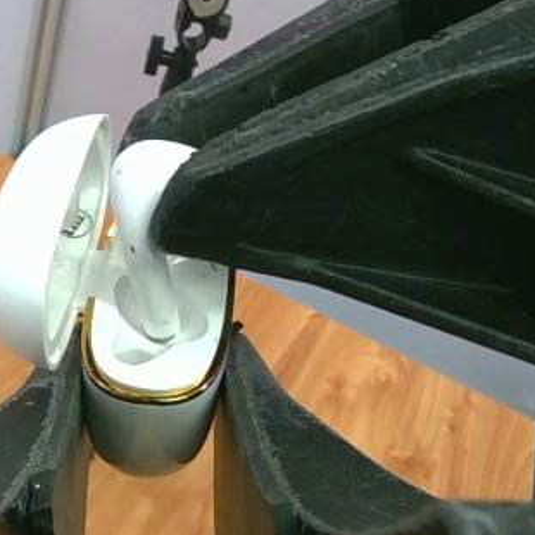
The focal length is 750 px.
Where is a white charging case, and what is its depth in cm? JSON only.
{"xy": [50, 280], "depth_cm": 10.8}
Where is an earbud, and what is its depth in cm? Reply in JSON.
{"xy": [152, 159], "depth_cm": 11.0}
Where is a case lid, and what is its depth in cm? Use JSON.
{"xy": [45, 216], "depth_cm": 10.8}
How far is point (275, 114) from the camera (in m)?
0.10
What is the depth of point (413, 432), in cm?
72.5
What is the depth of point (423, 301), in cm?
12.1
